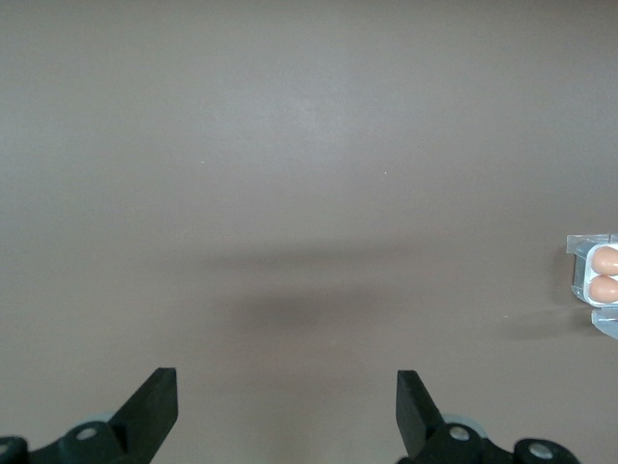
Question: Need depth of the point at (373, 110) from the camera. Measure in cm. Number only.
Answer: 54.9

Question: How far back from the lens is the point at (470, 375), in cm? Number only.
Answer: 62.1

Question: i need the depth for the point at (249, 193)
Measure in cm. Number only.
Answer: 56.6

Question: Compute the depth of the point at (600, 168) in camera coordinates. Measure in cm. Number only.
Answer: 56.8

